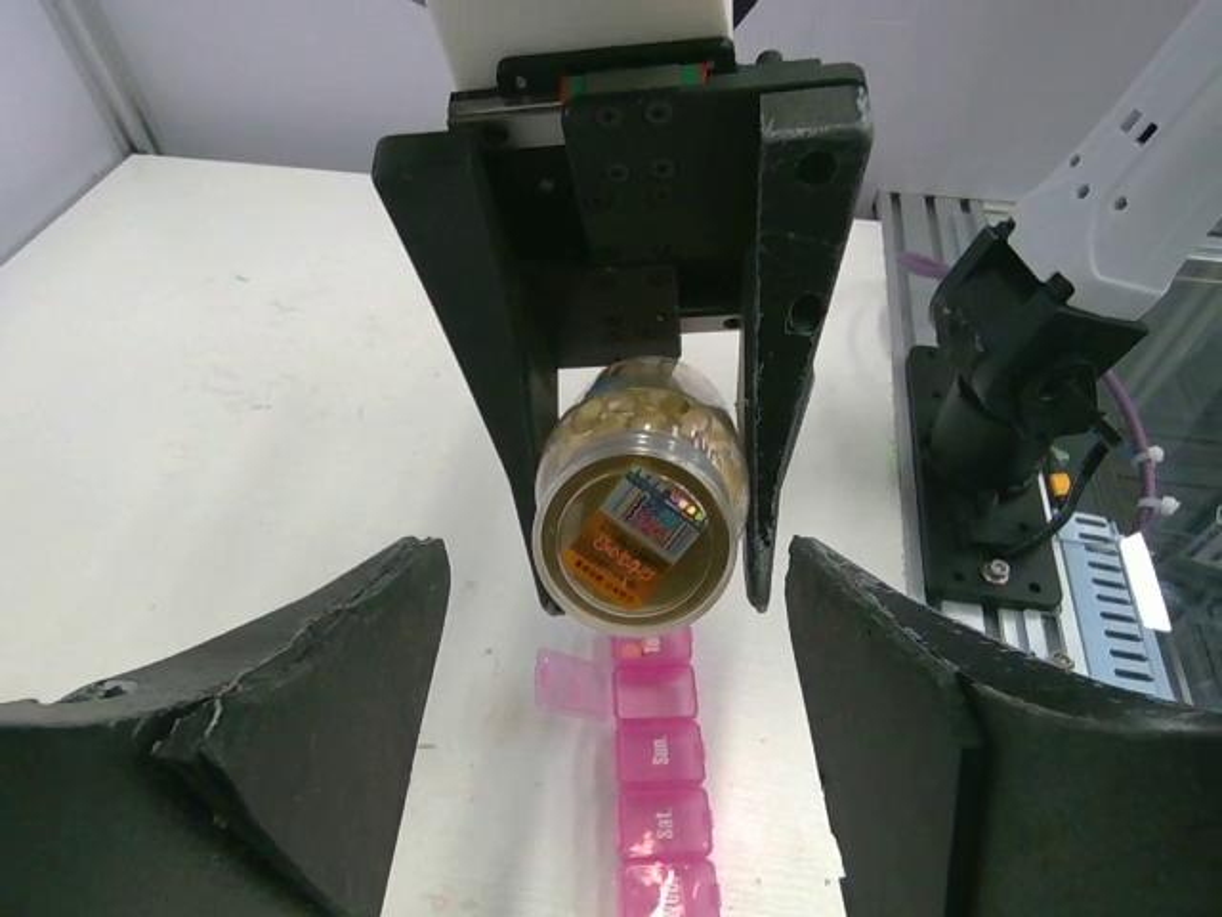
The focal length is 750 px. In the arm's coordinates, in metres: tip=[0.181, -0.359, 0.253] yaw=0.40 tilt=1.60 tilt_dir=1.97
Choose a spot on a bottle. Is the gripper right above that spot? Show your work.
Bottle: at (642, 469)
Where the gripper would land: (612, 556)
Gap right in the image: about 0.006 m
Gap up in the image: about 0.007 m
Image right, in the arm's axes = (cos(yaw), sin(yaw)) = (cos(0.40), sin(0.40)) = (0.921, 0.389)
Image up, in the arm's axes = (-sin(yaw), cos(yaw)) = (-0.389, 0.921)
Move = gap right * image right + gap up * image up = 0.006 * (0.921, 0.389) + 0.007 * (-0.389, 0.921) = (0.003, 0.009) m
New position = tip + move = (0.181, -0.359) + (0.003, 0.009) = (0.184, -0.350) m
Distance to move = sqrt(0.003^2 + 0.009^2) = 0.009 m
Lined up (within 0.02 m)? 0.009 < 0.02, so yes
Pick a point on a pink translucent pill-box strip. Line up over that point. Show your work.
Pink translucent pill-box strip: at (642, 692)
Where the gripper would land: (612, 556)
Gap right in the image: about 0.008 m
Gap up in the image: about 0.066 m, ignoring height (the point only appears below the landing spot because of the viewpoint)
Image right, in the arm's axes = (cos(yaw), sin(yaw)) = (cos(0.40), sin(0.40)) = (0.921, 0.389)
Image up, in the arm's axes = (-sin(yaw), cos(yaw)) = (-0.389, 0.921)
Move = gap right * image right + gap up * image up = 0.008 * (0.921, 0.389) + 0.066 * (-0.389, 0.921) = (-0.018, 0.064) m
New position = tip + move = (0.181, -0.359) + (-0.018, 0.064) = (0.163, -0.295) m
Distance to move = sqrt((-0.018)^2 + 0.064^2) = 0.066 m
Lined up before the move (within 0.02 m)? 0.066 >= 0.02, so no
